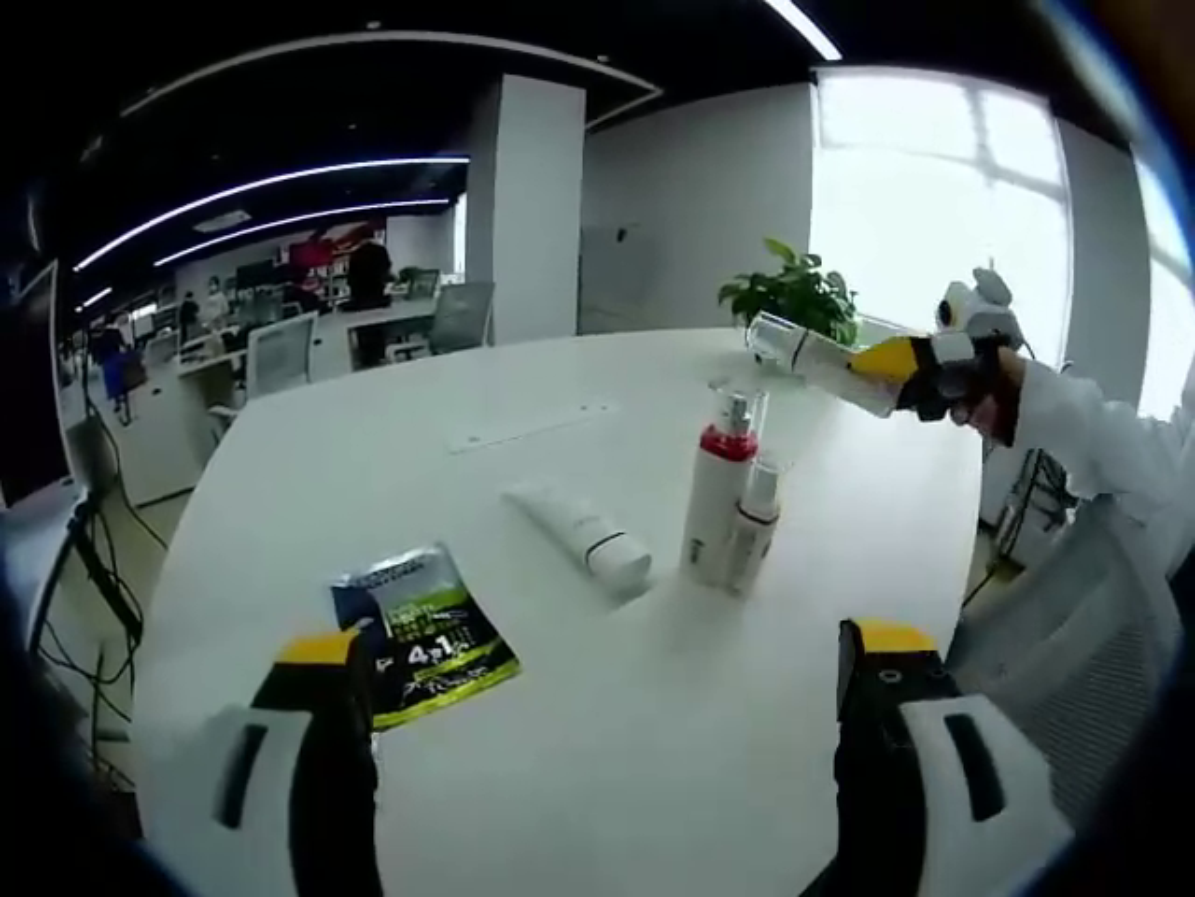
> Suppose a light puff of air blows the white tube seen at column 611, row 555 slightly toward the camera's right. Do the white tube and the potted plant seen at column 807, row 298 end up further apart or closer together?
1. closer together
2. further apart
1.
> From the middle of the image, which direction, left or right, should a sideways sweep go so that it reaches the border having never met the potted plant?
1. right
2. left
2.
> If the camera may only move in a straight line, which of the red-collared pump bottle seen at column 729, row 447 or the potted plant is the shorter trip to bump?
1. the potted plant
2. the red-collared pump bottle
2.
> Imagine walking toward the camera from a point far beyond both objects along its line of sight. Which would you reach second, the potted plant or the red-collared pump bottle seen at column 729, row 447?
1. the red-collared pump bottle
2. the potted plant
1.
